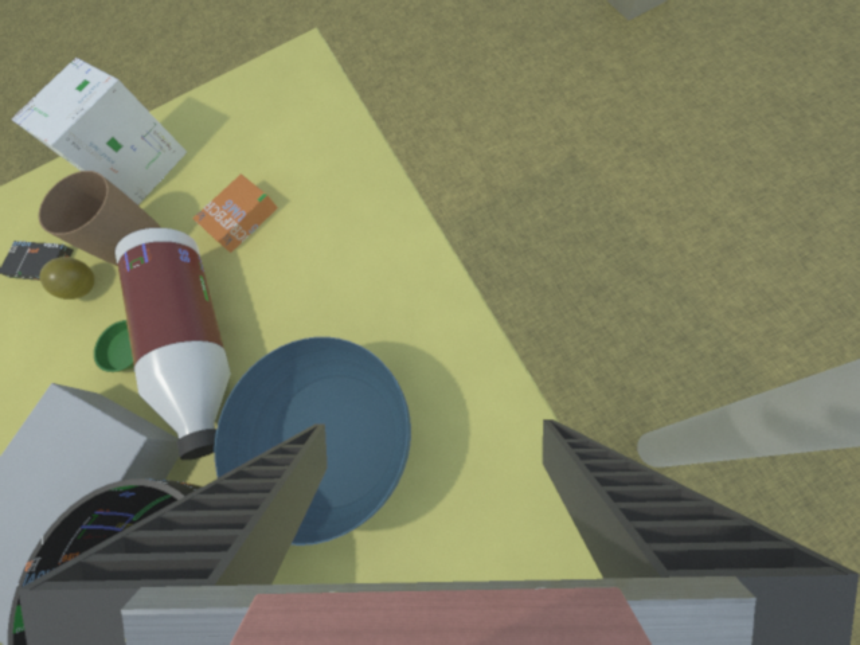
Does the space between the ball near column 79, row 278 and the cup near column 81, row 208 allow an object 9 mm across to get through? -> yes
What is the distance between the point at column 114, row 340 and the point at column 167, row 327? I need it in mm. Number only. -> 126
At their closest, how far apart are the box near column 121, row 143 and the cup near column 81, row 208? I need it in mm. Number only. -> 12
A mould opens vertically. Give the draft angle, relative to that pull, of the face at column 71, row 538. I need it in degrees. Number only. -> 2
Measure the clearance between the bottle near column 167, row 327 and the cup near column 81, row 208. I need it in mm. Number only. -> 25
